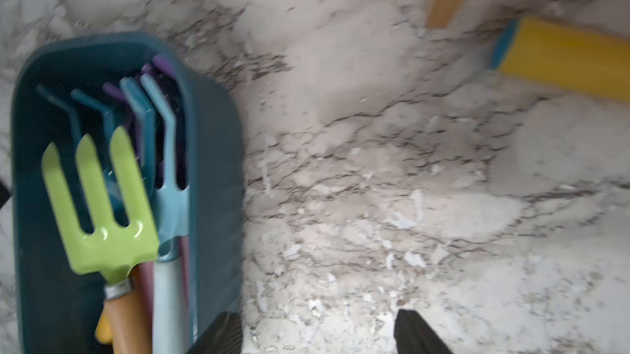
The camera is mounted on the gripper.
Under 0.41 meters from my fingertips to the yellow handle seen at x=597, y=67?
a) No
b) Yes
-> b) Yes
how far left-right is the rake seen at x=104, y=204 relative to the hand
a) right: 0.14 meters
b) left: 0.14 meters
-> b) left: 0.14 meters
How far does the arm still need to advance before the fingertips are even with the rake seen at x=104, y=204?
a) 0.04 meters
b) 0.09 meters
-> b) 0.09 meters
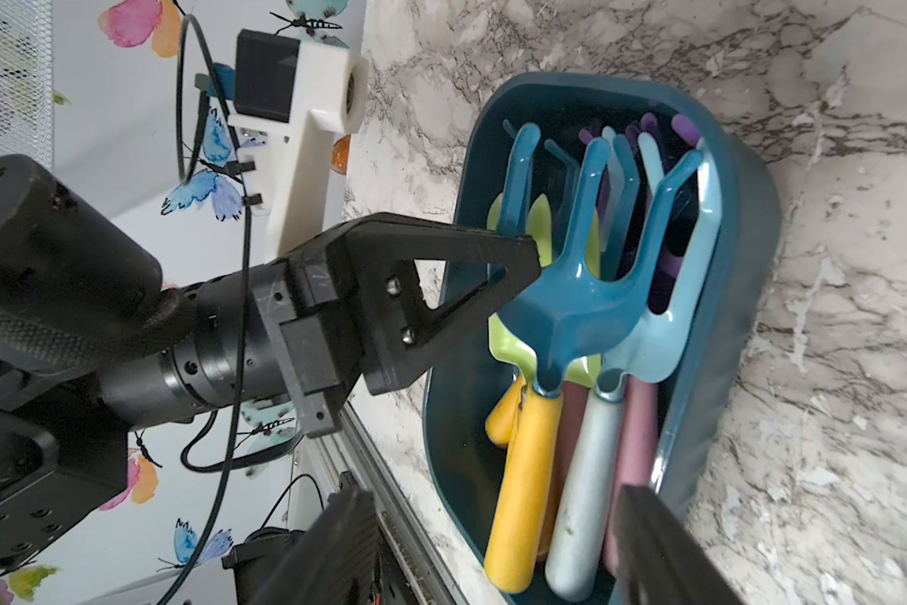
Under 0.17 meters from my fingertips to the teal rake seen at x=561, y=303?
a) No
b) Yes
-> b) Yes
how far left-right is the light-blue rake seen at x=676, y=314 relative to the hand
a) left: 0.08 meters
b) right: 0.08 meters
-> b) right: 0.08 meters
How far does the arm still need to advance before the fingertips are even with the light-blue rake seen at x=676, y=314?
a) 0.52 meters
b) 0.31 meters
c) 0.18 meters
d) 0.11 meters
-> d) 0.11 meters
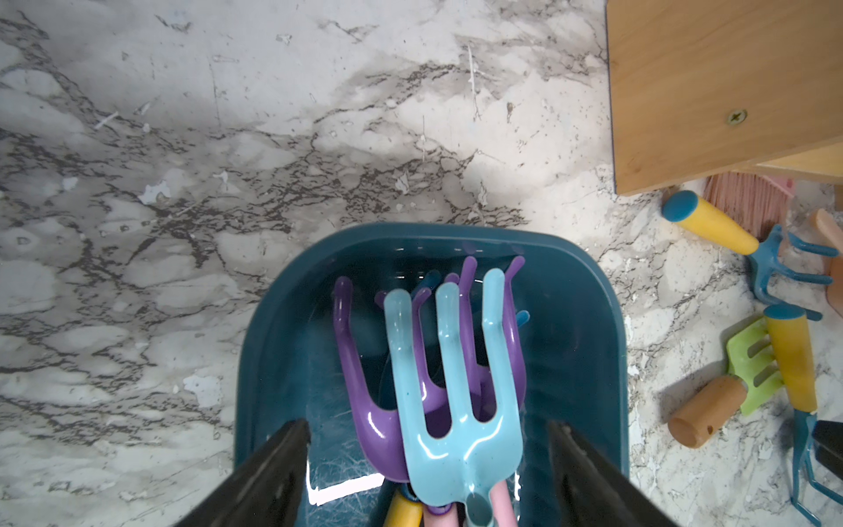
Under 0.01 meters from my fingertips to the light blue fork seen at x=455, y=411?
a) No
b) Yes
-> a) No
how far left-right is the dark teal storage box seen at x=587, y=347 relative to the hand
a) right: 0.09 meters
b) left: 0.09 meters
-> a) right: 0.09 meters
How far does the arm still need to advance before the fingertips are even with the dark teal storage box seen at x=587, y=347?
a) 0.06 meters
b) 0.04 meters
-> a) 0.06 meters
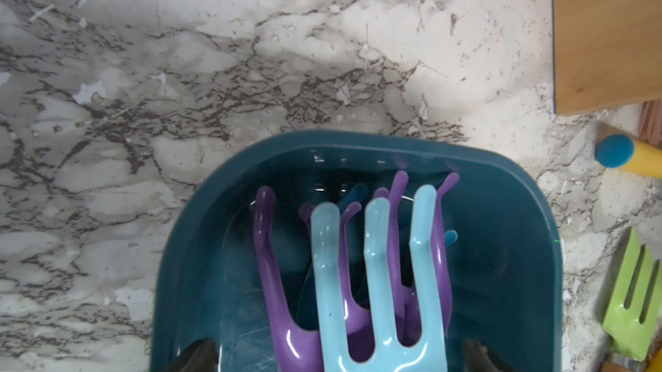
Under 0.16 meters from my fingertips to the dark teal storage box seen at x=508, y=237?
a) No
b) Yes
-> b) Yes
